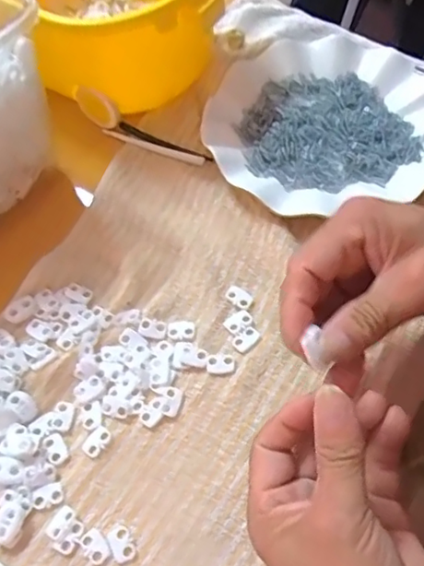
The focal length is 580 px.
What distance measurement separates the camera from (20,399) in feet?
1.22

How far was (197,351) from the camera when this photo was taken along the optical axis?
380 mm

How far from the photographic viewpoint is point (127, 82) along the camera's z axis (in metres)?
0.45

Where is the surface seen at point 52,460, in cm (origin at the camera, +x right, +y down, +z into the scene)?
(-9.7, 10.8, 35.3)

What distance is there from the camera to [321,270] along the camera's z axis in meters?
0.29

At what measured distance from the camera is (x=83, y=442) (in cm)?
35.9

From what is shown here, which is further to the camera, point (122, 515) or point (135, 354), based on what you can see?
point (135, 354)

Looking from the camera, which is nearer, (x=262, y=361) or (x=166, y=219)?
(x=262, y=361)

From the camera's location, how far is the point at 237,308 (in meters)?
0.40

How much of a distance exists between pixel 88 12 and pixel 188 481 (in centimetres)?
44.3

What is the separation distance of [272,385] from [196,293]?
8.5 centimetres

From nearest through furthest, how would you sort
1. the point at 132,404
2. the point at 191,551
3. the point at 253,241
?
1. the point at 191,551
2. the point at 132,404
3. the point at 253,241

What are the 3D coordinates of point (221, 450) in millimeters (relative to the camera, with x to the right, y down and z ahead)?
(6, 102, 350)

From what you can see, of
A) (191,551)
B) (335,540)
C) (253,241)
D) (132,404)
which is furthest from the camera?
(253,241)

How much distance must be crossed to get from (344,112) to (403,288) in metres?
0.24

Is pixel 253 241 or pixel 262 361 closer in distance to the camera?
pixel 262 361

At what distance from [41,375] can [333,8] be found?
40.21 inches

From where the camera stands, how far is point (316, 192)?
432mm

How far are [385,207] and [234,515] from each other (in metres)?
0.19

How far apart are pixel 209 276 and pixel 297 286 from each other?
123mm

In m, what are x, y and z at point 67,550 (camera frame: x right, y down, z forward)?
(-0.081, 0.152, 0.328)

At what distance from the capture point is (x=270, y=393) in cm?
36.5

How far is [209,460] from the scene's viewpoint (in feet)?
1.14
